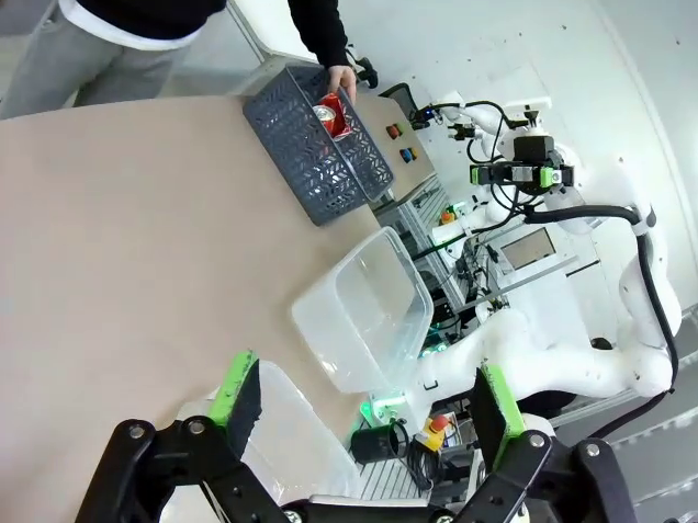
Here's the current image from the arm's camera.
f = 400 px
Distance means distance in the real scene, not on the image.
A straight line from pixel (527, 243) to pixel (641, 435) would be 1859 mm long.
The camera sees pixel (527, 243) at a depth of 2524 mm.
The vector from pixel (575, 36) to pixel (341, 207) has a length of 3200 mm.
